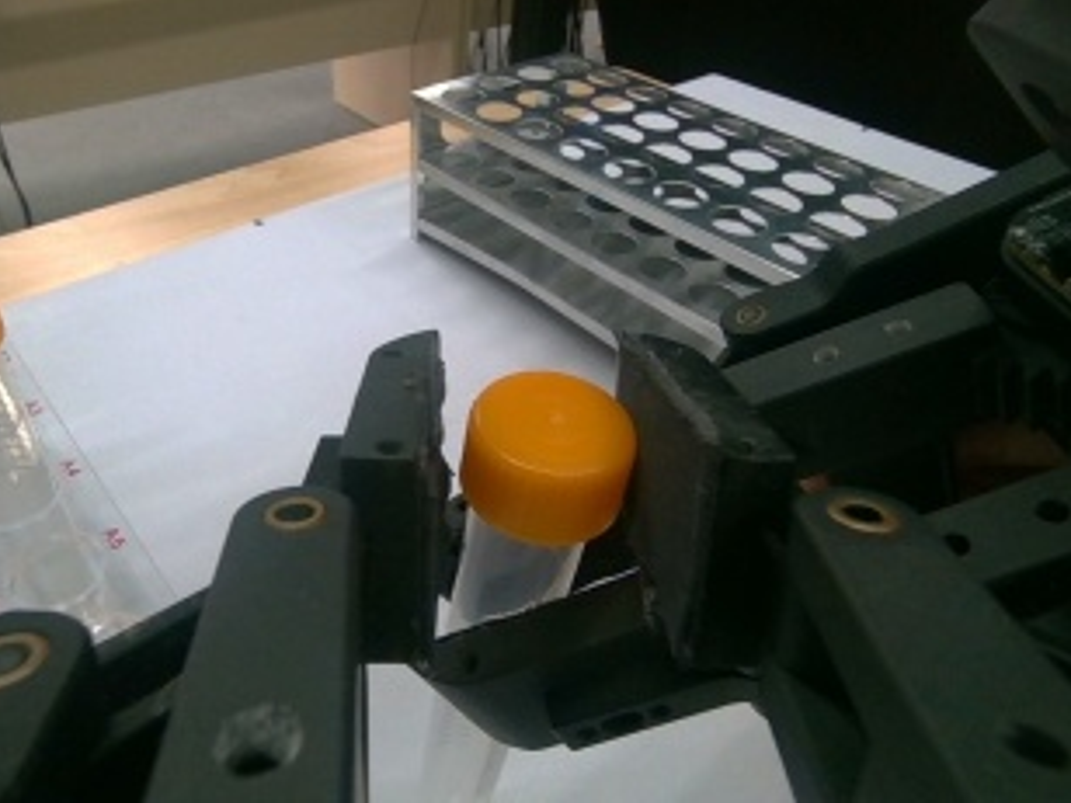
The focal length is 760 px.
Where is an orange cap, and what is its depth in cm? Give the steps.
Location: (547, 457)
Endpoints: (537, 539), (560, 377)
Apparent size = √((560 - 537)² + (539 - 377)²) = 164 px
Physical size ≈ 2.1 cm
Depth = focal length · physical size / apparent size = 760 · 2.1 / 164 = 9.7 cm
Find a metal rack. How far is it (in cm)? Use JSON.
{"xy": [655, 161], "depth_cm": 28.5}
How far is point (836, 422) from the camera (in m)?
0.118
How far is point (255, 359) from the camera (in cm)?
30.2
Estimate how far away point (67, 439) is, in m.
0.170
